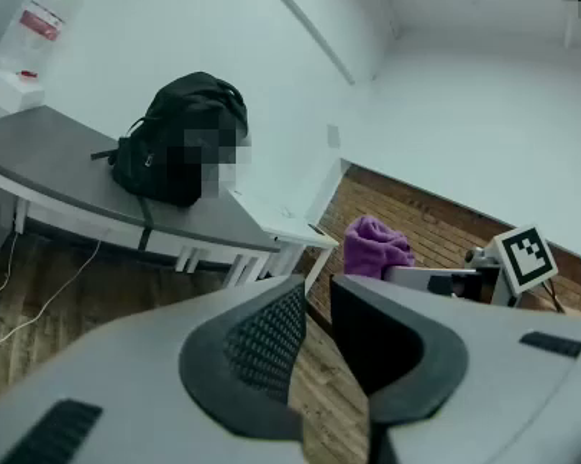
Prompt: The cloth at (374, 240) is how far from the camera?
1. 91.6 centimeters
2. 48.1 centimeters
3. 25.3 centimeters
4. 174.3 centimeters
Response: 3

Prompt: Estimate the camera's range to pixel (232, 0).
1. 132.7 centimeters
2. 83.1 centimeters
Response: 2

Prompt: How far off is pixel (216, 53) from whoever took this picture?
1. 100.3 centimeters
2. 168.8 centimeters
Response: 1

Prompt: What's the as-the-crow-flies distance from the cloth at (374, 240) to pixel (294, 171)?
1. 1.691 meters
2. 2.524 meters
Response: 1

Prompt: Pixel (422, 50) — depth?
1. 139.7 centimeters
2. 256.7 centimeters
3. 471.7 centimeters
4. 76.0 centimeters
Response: 1

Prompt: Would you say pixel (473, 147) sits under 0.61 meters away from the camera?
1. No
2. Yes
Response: 1

